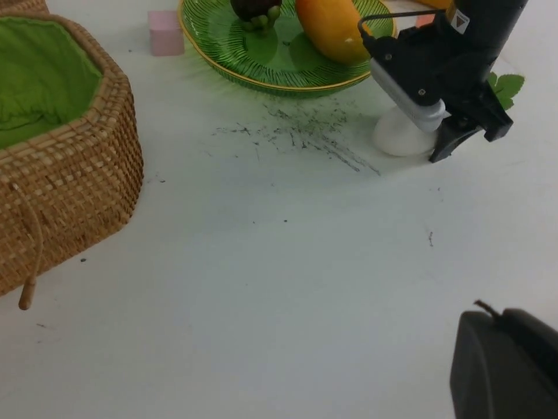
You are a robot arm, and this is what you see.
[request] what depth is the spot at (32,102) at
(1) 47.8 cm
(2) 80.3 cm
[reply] 1
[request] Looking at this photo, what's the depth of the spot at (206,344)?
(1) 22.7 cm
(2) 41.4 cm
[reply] 2
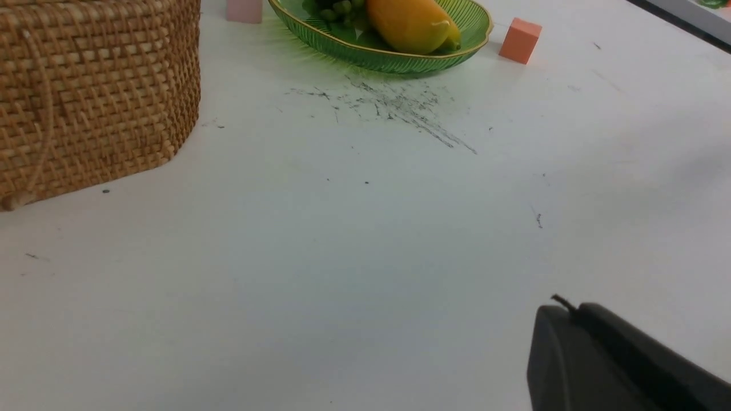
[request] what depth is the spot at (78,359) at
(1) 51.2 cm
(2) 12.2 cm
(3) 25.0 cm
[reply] 3
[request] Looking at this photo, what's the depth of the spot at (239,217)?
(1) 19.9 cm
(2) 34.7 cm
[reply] 2
